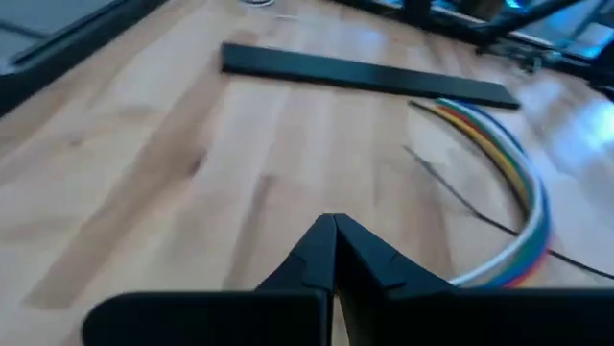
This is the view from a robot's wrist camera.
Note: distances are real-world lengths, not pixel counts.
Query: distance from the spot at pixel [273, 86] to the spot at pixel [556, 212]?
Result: roughly 30.2 centimeters
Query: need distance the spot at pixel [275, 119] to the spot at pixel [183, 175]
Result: roughly 10.1 centimeters
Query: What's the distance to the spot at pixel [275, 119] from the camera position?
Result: roughly 28.5 centimeters
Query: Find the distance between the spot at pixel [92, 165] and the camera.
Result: roughly 20.8 centimeters
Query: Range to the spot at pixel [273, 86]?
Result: roughly 32.2 centimeters
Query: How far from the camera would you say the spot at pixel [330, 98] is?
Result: roughly 32.9 centimeters
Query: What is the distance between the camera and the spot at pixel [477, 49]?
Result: roughly 53.1 centimeters
